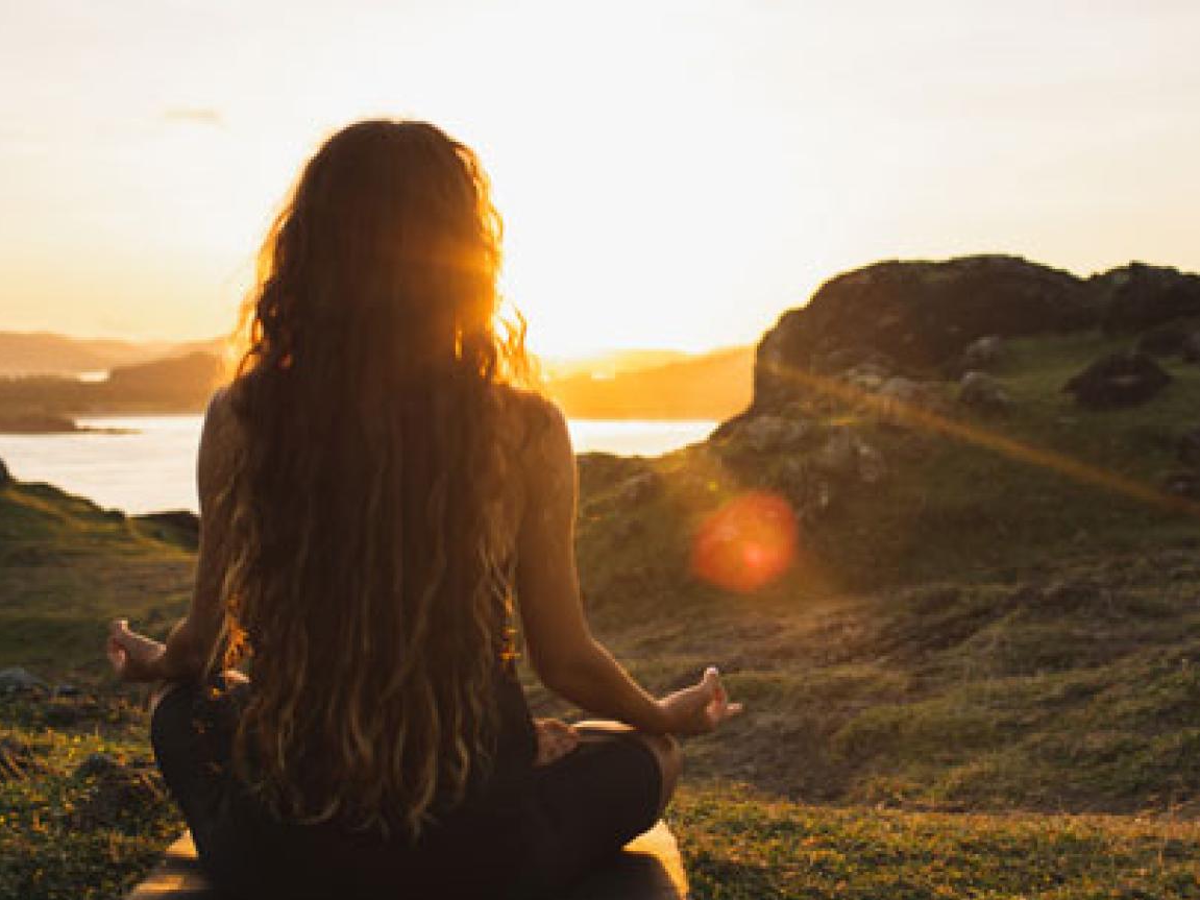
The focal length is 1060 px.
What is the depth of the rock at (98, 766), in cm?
591.0
